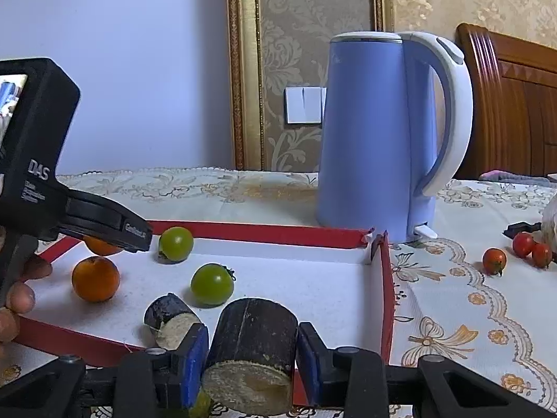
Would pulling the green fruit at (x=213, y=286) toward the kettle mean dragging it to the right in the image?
yes
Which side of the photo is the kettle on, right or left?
right
